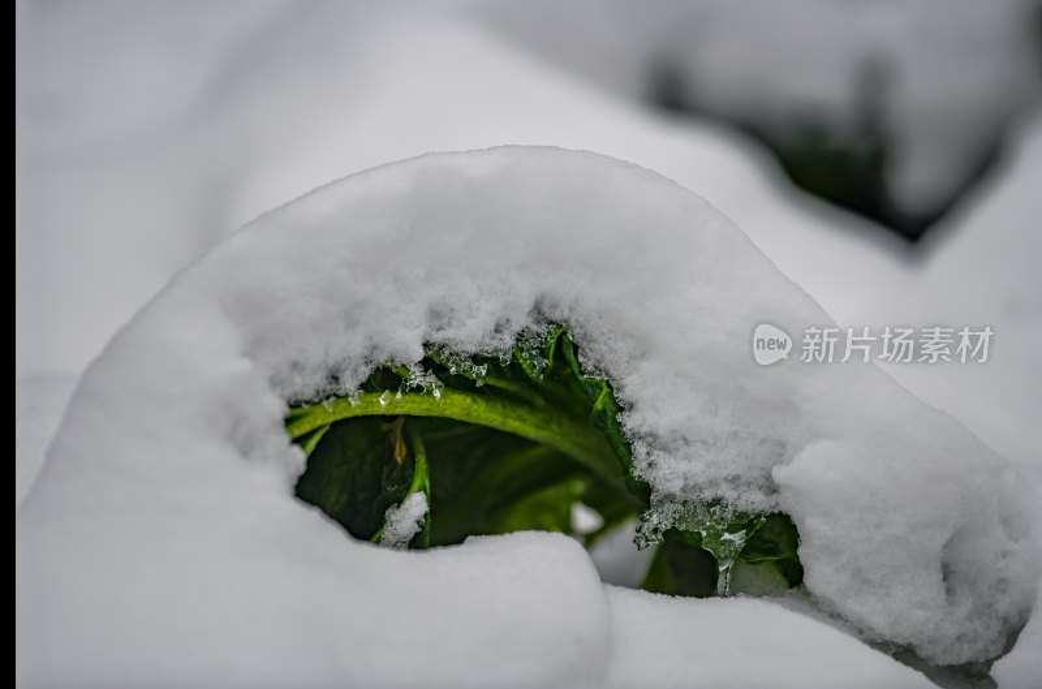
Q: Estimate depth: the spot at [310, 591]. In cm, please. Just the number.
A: 32.1
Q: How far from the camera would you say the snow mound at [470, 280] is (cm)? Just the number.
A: 36.2
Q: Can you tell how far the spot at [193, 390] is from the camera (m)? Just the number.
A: 0.328
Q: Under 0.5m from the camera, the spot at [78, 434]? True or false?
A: true
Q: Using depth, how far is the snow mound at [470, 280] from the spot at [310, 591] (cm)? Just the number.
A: 8.9
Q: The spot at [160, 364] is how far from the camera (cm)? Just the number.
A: 33.0
